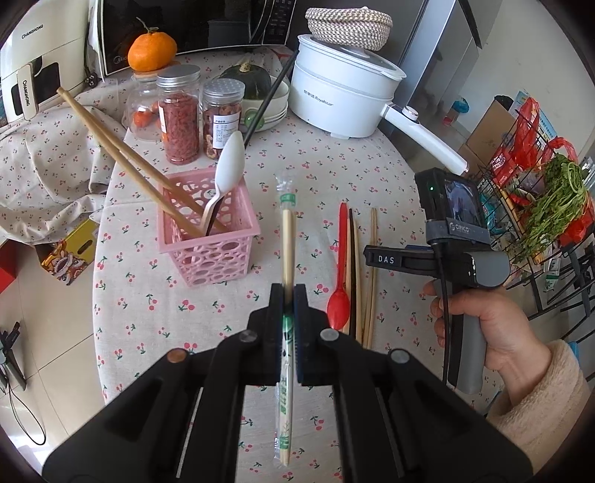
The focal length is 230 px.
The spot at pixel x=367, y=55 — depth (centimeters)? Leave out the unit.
34.0
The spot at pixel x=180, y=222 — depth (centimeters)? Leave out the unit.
17.0
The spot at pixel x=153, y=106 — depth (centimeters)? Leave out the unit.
29.4
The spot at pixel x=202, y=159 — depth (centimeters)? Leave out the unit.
33.0
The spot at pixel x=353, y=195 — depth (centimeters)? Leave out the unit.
35.5
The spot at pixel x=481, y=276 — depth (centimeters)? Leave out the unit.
11.9
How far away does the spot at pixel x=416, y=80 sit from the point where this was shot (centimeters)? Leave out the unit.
41.6
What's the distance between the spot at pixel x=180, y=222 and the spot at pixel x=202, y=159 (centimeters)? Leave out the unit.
19.9
